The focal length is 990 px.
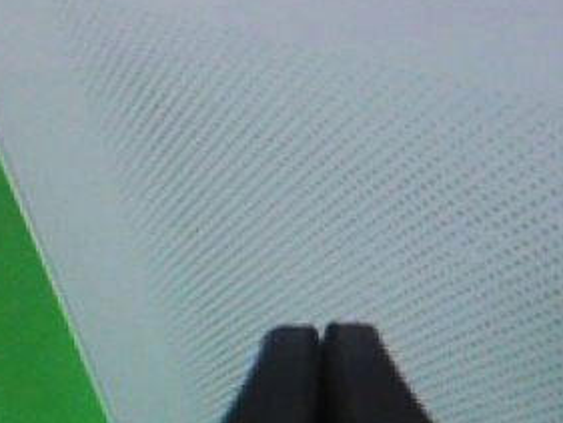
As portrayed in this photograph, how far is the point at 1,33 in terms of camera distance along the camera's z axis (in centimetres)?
20.3

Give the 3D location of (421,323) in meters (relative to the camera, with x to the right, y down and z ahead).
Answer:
(0.025, 0.020, 0.175)

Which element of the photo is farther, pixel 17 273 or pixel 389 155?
pixel 17 273

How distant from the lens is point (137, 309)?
9.40 inches

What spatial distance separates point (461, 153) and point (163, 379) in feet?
0.43

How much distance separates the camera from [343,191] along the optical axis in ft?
0.55

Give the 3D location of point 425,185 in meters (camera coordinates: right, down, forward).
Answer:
(0.023, -0.004, 0.154)

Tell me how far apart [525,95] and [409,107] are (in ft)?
0.07

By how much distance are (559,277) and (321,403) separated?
0.06m

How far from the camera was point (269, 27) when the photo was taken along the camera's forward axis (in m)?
0.15

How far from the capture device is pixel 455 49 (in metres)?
0.14

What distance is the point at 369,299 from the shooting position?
0.589 ft

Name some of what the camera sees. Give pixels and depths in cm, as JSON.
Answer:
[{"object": "open door", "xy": [525, 147], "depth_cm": 13.8}]

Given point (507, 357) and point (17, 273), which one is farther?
point (17, 273)

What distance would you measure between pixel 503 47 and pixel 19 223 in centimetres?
39.5

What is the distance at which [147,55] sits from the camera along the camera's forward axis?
7.04 inches

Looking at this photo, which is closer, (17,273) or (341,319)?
(341,319)

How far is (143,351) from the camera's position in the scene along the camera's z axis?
249 millimetres
